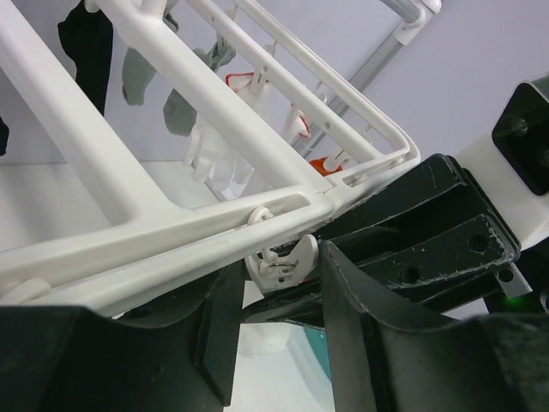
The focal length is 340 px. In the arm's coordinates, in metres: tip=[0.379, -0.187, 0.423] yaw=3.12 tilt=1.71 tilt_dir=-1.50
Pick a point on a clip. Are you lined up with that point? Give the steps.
Clip: at (304, 256)
Going straight down, the gripper lands at: (267, 263)
Error right in the image ≈ 0.010 m
Error up in the image ≈ -0.001 m
Image right, in the arm's axes = (cos(yaw), sin(yaw)) = (cos(3.12), sin(3.12)) = (-1.000, 0.022)
Image up, in the arm's axes = (-sin(yaw), cos(yaw)) = (-0.022, -1.000)
Move = error right × image right + error up × image up = 0.010 × (-1.000, 0.022) + (-0.001) × (-0.022, -1.000) = (-0.010, 0.001) m
Goal = tip + move = (0.379, -0.187) + (-0.010, 0.001) = (0.369, -0.186) m
Distance to move = √((-0.010)² + 0.001²) = 0.010 m
Lined up (within 0.02 m)? 0.010 < 0.02, so yes
